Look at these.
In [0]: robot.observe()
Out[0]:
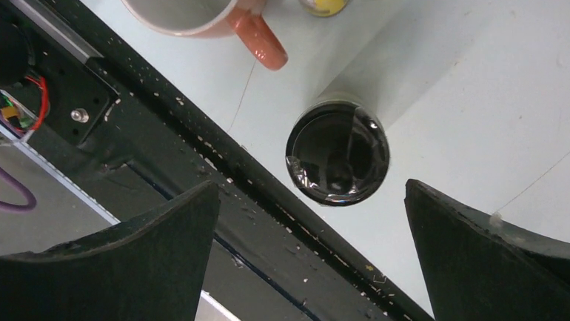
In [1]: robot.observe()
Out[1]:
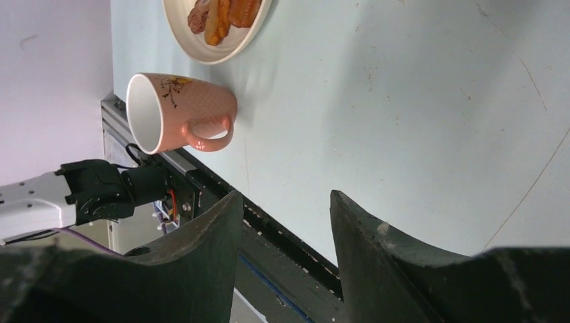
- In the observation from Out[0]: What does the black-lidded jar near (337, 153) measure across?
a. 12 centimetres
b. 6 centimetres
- b
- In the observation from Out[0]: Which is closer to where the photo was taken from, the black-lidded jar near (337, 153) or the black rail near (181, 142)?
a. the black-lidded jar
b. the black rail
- a
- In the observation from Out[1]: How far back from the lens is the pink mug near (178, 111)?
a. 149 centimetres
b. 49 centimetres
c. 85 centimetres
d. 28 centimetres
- d
